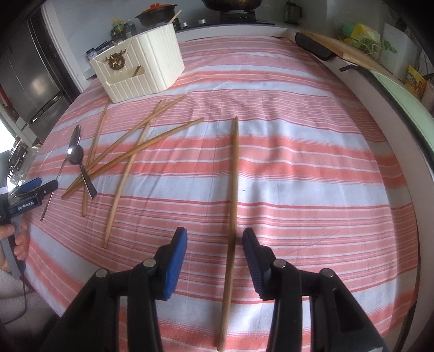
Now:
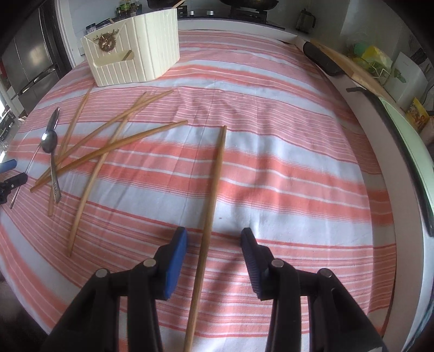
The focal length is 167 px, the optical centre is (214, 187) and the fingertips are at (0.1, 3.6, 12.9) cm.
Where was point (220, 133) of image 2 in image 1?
[233, 123]
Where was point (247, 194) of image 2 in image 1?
[264, 168]
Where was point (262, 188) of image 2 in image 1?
[277, 162]
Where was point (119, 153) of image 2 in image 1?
[147, 152]
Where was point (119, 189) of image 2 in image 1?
[151, 180]
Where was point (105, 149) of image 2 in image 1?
[134, 151]
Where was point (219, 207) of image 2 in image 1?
[241, 181]
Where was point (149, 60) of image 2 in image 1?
[158, 72]
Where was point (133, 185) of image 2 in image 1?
[164, 175]
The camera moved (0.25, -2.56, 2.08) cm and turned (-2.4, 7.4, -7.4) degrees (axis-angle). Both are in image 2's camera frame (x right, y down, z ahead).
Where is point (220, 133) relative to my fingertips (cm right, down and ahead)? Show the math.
Match in image 1: (233, 123)
Lens distortion: too large to triangulate
Depth ≈ 17.0 cm
Right of the camera ≈ 0.6 cm
Down from the camera ≈ -5.7 cm
From the fingertips = (right, down, depth) - fingertips = (0.6, -5.7, 17.0) - (0.1, 3.6, 12.9) = (0.5, -9.3, 4.1) cm
Would the fingertips close on that exact spot? no
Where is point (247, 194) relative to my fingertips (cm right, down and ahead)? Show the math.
Match in image 1: (264, 168)
Lens distortion: small
Without the rotation = (264, 168) rotated by (2.4, -7.4, 7.4) degrees = (244, 167)
Disparity in y = 167 - 194 = -27 px
Pixels from centre = 167 - 187 = -20 px
Depth = (focal length * move down - pixels from centre * move ahead) / disparity = (167 * (-2.56) - (-20) * 2.08) / (-27) = (-427.52 - (-41.6)) / (-27) = -385.92 / (-27) = 14.3 cm
Right of the camera = (x - centre x) * depth / focal length = (247 - 214) * 14.3 / 167 = 2.8 cm
Down from the camera = (y - centre y) * depth / focal length = (194 - 187) * 14.3 / 167 = 0.6 cm
From the fingertips = (right, down, depth) - fingertips = (2.8, 0.6, 14.3) - (0.1, 3.6, 12.9) = (2.7, -3.0, 1.4) cm
Would the fingertips close on that exact spot? no
